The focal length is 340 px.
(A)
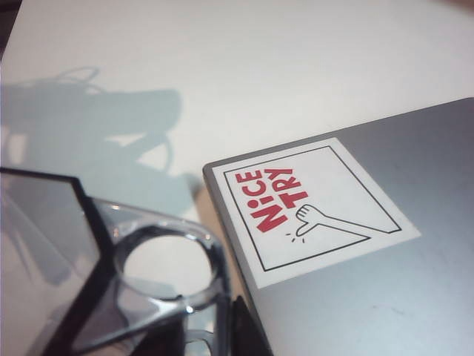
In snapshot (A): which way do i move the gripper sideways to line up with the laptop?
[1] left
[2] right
2
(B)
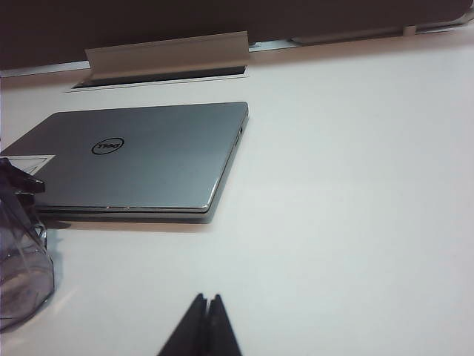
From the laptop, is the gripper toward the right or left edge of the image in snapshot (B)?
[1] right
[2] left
1
